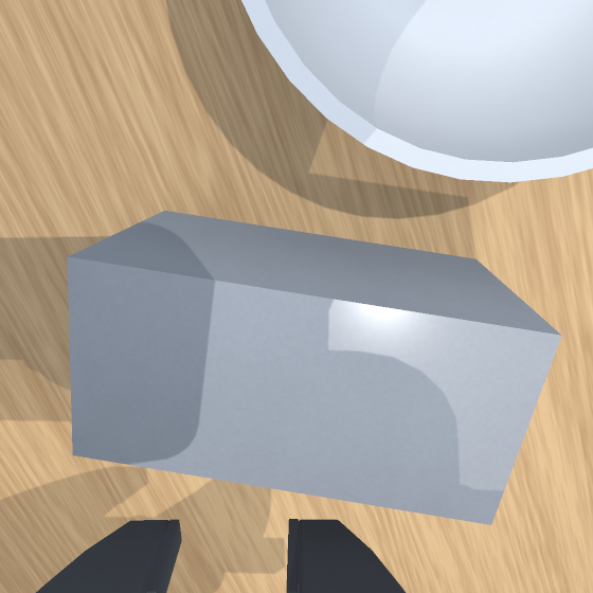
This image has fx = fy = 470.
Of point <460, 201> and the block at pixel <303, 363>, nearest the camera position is the block at pixel <303, 363>.
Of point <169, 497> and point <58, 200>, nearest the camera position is point <58, 200>.
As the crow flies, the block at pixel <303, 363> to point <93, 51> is 8 cm.
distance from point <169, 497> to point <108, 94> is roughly 10 cm
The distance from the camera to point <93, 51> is 9 cm.
